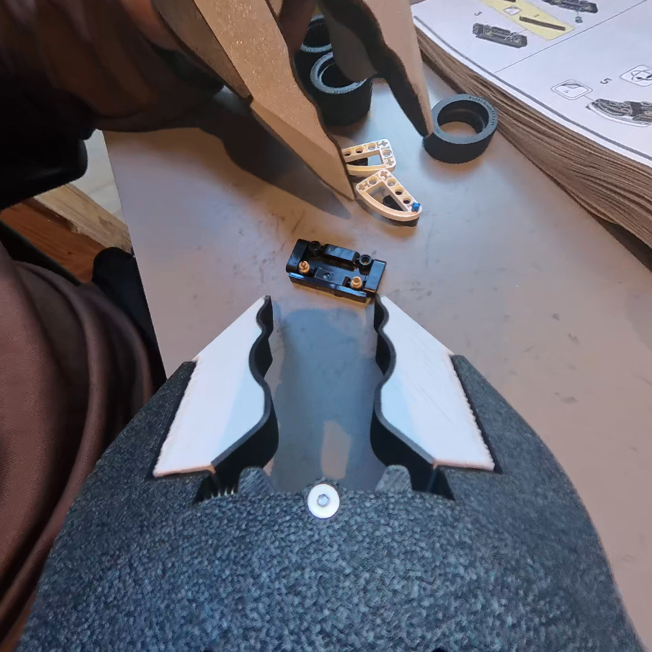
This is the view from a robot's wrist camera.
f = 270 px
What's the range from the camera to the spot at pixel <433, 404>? 3.0 inches.
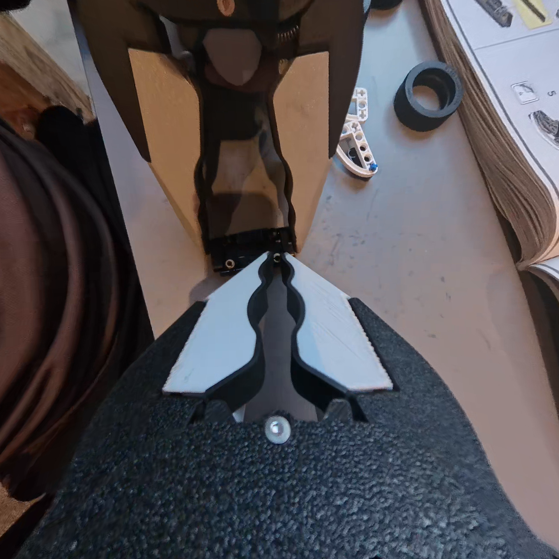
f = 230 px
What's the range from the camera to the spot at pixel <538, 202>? 5.9 inches.
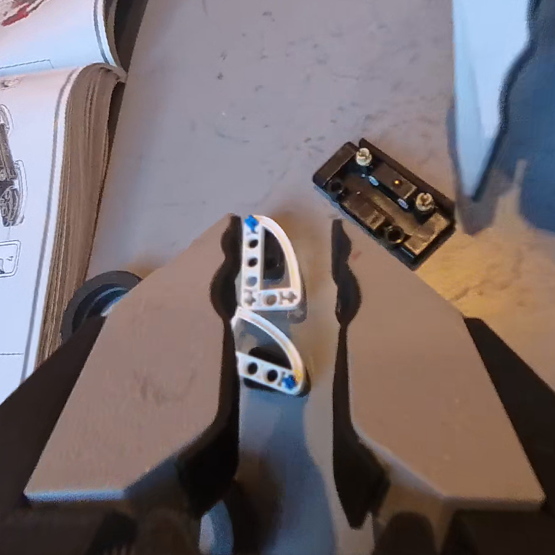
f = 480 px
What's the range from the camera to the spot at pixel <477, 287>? 6.7 inches.
